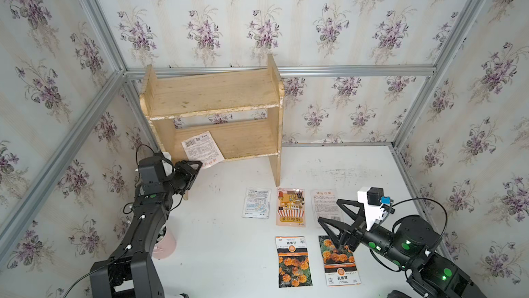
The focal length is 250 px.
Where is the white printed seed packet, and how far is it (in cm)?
(257, 200), 102.2 cm
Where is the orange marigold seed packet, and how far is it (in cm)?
(294, 269), 84.6 cm
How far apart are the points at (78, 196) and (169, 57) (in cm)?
56.6
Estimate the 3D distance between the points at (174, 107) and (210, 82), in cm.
15.8
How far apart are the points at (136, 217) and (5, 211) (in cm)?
28.7
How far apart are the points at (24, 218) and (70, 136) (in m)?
0.26
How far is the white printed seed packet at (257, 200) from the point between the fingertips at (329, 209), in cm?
44.0
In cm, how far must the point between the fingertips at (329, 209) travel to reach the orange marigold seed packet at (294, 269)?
32.8
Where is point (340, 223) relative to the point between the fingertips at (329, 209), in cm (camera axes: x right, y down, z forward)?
0.6, 1.8, -7.7
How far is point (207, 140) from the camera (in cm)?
94.0
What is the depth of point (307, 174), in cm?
112.6
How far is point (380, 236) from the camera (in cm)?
54.6
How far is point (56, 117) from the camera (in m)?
0.68
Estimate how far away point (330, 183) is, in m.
1.09
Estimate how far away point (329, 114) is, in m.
1.16
